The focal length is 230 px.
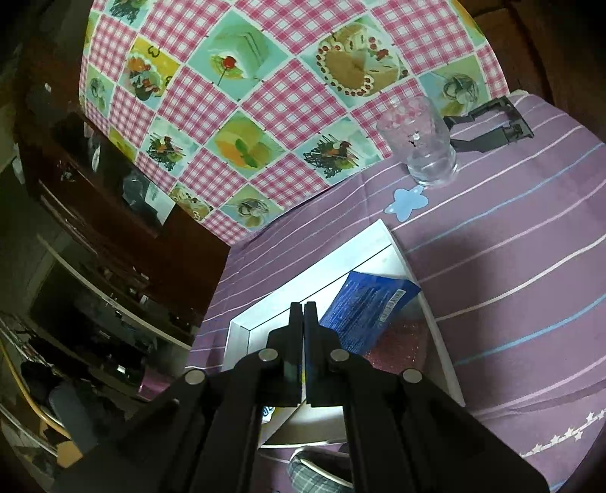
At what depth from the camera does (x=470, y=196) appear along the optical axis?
201 millimetres

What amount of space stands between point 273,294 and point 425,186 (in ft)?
0.816

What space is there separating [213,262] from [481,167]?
31.98 inches

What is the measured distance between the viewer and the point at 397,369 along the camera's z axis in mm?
142

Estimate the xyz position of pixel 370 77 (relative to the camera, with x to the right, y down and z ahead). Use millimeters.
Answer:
(102, -247, 256)

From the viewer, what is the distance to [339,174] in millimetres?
432

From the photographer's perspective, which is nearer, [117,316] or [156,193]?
[156,193]

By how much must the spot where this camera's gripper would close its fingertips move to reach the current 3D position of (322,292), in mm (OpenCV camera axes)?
(27, 18, 165)

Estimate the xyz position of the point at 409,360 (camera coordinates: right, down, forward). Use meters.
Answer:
(0.078, 0.079, 0.141)

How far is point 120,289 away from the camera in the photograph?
184.0cm

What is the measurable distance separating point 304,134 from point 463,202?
0.269m

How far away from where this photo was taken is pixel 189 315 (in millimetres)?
1347

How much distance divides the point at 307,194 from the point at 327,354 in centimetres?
42.8

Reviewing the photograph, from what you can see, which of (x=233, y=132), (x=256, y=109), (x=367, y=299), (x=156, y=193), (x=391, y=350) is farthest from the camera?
(x=156, y=193)

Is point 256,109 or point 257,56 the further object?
point 256,109

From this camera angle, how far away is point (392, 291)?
0.568ft

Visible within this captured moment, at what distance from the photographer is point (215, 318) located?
1.658 ft

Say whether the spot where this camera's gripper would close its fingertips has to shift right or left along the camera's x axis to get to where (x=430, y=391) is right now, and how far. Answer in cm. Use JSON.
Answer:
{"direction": "right", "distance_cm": 4.0}

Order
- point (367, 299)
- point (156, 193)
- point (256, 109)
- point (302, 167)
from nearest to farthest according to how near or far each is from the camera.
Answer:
1. point (367, 299)
2. point (256, 109)
3. point (302, 167)
4. point (156, 193)

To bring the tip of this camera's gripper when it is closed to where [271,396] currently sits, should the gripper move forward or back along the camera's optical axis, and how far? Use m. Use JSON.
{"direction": "back", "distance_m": 0.060}

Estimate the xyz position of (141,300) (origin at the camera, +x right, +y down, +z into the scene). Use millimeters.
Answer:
(-1689, 542, 2028)

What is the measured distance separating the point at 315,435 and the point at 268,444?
4.5cm

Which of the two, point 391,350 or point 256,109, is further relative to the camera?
point 256,109

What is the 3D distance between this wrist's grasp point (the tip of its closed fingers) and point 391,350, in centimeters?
8.3

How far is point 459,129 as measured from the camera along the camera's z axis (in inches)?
10.20

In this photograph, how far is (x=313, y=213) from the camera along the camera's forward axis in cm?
45.1

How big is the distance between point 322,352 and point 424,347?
3.95 inches
